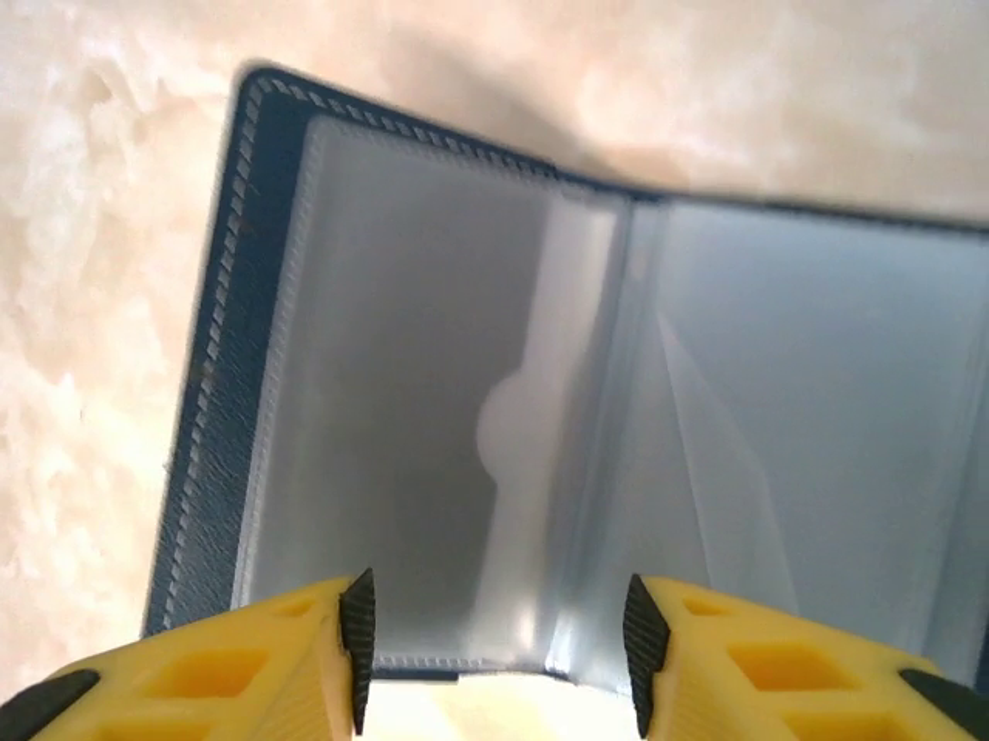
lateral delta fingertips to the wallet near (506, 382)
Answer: 0.2 cm to the right.
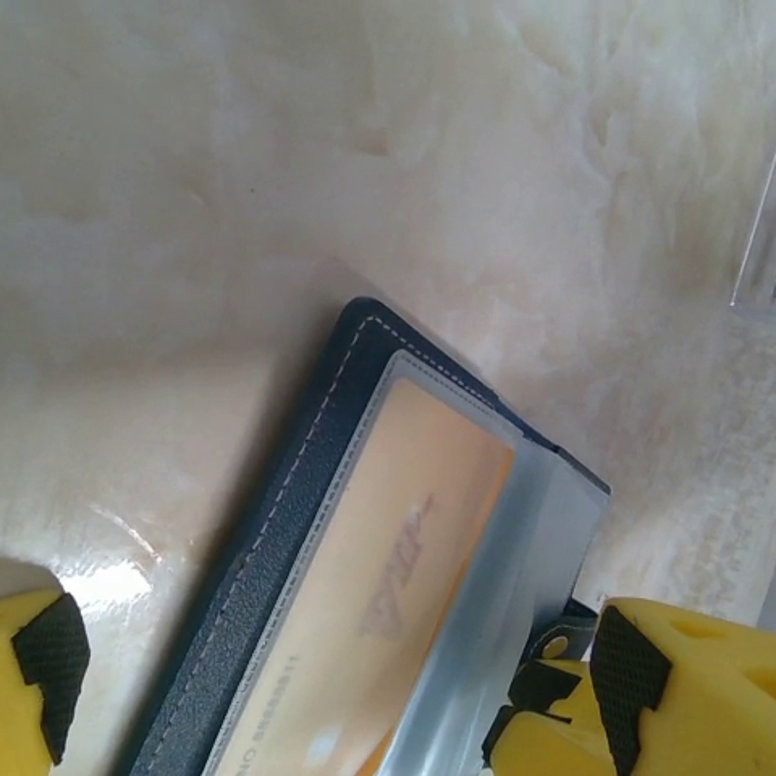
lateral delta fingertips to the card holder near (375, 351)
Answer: 0.7 cm to the right.
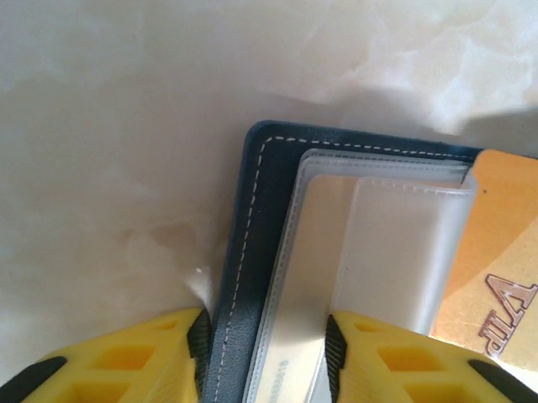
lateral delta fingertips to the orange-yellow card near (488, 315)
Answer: 7.2 cm to the right.
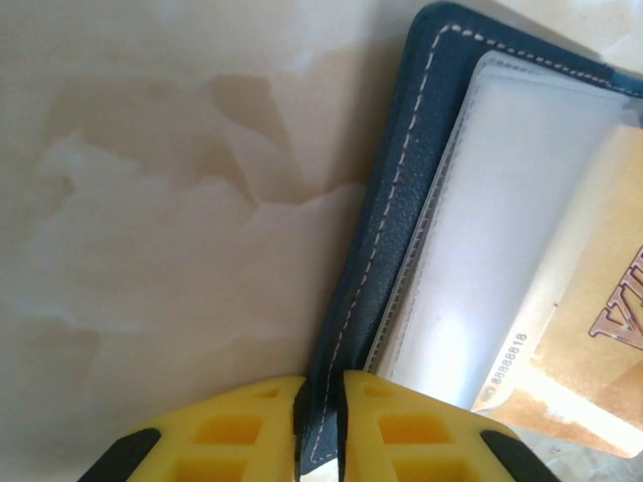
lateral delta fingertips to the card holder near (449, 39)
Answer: 2.1 cm to the right.
